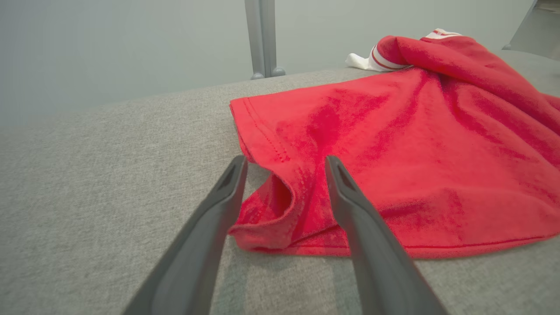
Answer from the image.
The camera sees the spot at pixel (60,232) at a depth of 12.4 centimeters.
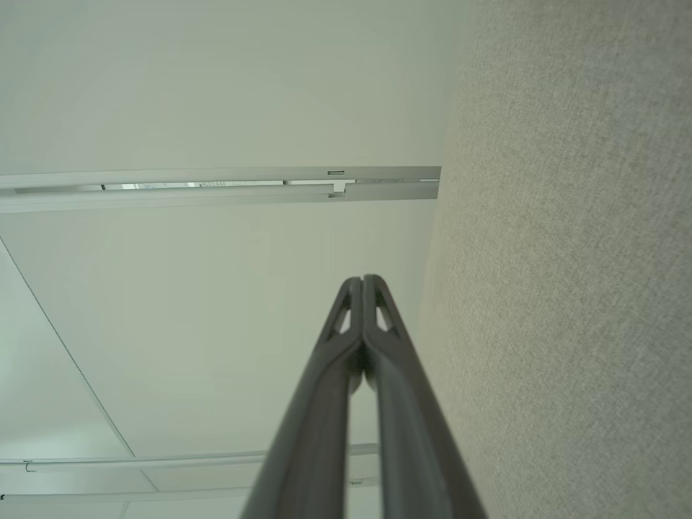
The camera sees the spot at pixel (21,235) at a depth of 72.7 centimeters.
